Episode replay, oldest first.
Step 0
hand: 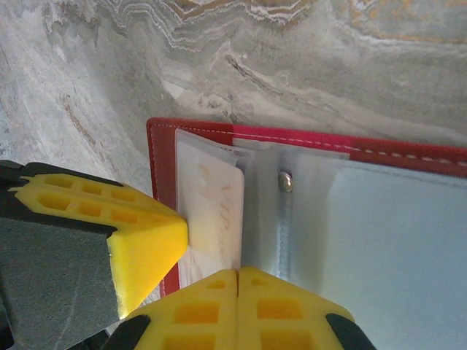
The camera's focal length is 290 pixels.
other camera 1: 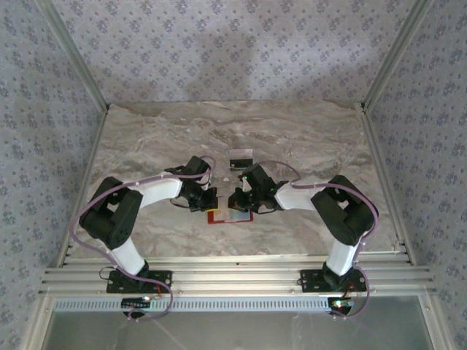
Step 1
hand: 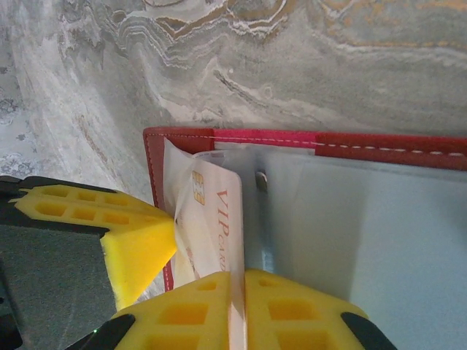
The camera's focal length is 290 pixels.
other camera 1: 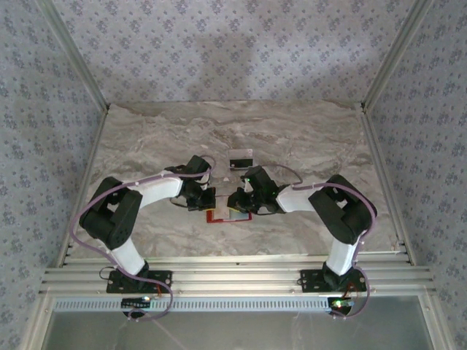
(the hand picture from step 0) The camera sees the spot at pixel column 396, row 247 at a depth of 68 millimetres.
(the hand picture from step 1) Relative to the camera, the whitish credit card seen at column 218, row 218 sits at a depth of 95 millimetres.
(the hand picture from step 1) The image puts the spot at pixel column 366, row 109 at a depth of 64 millimetres.
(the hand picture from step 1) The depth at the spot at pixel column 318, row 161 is 73 millimetres.
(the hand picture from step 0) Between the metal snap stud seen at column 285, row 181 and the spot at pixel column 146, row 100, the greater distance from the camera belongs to the spot at pixel column 146, row 100.
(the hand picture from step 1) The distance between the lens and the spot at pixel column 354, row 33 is 62 millimetres.
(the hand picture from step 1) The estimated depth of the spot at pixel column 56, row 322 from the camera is 102 millimetres.
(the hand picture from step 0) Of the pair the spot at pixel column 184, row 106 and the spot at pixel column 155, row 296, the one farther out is the spot at pixel column 155, row 296.
